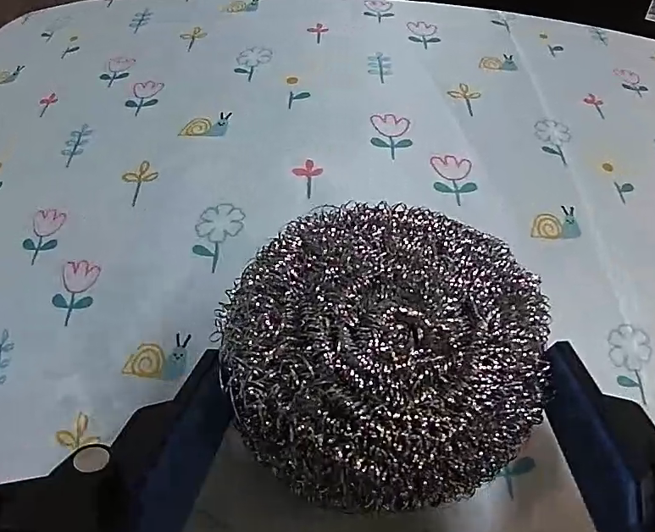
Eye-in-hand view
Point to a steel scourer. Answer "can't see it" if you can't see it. <385, 366>
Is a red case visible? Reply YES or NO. NO
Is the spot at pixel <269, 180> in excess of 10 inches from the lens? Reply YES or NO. NO
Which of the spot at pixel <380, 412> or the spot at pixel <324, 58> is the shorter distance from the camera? the spot at pixel <380, 412>
